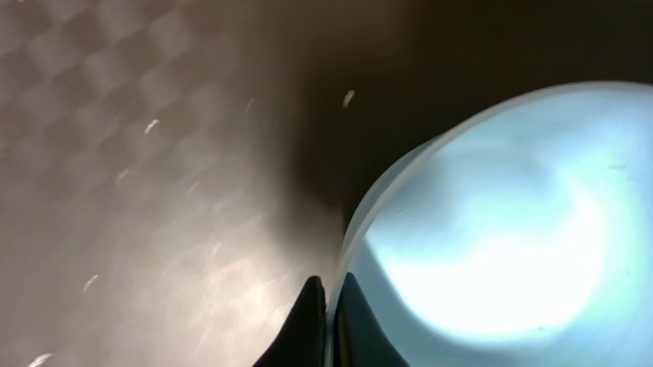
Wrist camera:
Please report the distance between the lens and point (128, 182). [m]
0.118
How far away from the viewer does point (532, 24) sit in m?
0.110
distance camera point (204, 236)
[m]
0.123
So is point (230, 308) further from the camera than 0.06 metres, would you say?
Yes
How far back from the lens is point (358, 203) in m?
0.122
